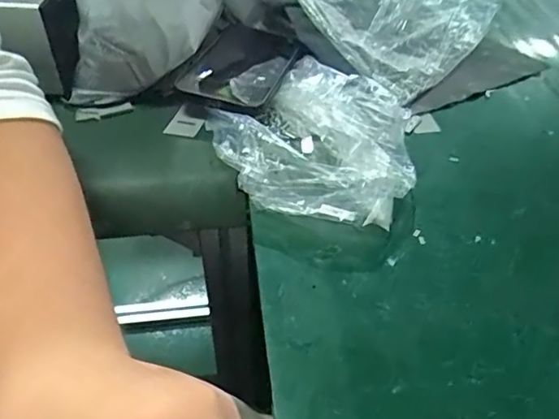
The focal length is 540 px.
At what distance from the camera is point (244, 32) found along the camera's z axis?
21.37 inches

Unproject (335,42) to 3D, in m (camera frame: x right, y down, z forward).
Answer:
(0.049, -0.146, 0.471)

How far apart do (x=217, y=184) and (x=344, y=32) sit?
210mm

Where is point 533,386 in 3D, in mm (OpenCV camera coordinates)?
(133, 92, 280)

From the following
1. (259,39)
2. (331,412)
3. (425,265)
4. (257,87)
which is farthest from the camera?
(257,87)

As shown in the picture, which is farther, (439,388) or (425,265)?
(425,265)

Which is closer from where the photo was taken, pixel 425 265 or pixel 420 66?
pixel 425 265

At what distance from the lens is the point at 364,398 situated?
0.274m

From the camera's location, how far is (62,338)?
20.5cm

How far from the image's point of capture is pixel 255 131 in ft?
1.232

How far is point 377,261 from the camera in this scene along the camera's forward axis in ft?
1.098

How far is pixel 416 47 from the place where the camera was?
511 millimetres

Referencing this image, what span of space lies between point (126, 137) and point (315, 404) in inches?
9.89

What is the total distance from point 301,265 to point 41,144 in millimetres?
167

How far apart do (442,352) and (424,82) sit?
0.882ft

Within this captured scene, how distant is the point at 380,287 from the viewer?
1.056 ft

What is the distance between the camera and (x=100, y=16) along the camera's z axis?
406 millimetres

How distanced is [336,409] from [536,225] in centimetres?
19.4

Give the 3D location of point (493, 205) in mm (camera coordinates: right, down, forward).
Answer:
(148, -3, 373)

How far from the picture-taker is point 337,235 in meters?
0.353

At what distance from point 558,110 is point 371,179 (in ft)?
0.720

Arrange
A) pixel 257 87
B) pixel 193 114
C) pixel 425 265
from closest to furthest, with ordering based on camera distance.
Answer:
pixel 425 265, pixel 193 114, pixel 257 87

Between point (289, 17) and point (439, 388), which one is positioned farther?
point (289, 17)
